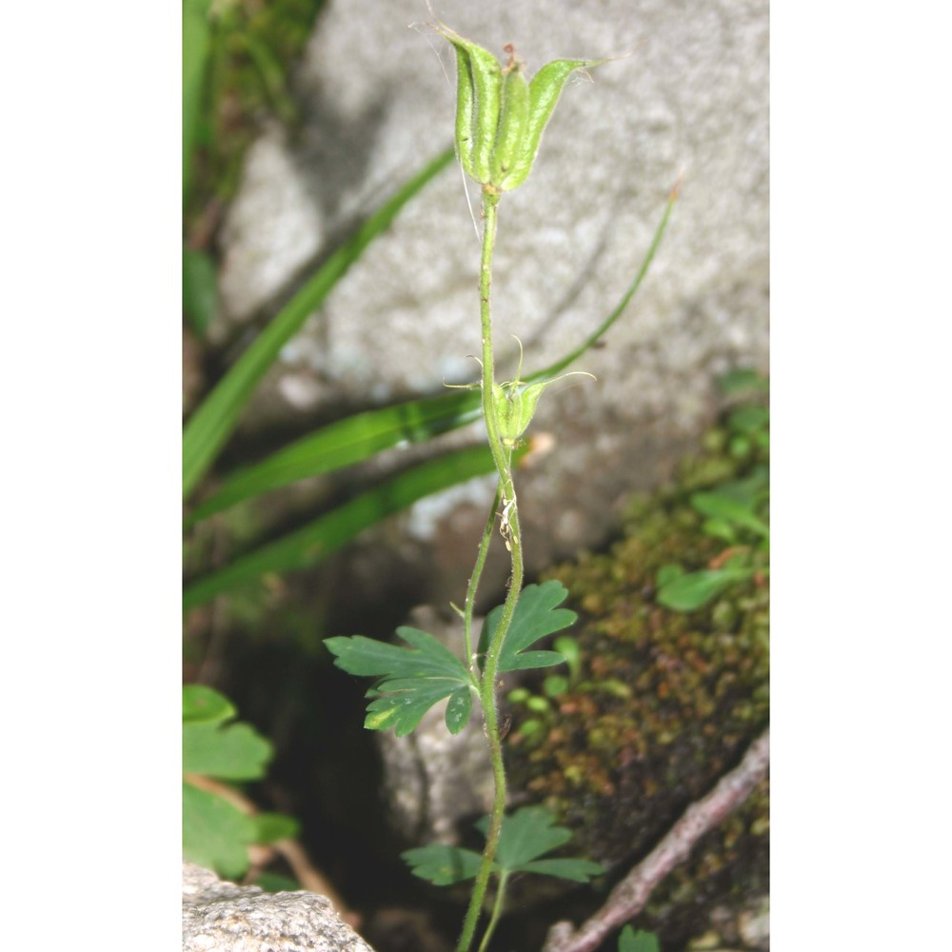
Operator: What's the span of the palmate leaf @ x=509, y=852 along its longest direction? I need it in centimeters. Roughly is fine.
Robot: 3 centimeters.
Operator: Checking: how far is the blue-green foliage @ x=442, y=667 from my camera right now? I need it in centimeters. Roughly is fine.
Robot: 20 centimeters.
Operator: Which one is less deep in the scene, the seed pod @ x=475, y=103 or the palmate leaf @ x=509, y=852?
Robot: The seed pod.
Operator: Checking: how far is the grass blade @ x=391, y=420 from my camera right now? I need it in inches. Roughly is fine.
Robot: 10 inches.
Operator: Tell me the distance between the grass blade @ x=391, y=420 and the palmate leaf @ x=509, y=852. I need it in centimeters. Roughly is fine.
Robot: 8 centimeters.
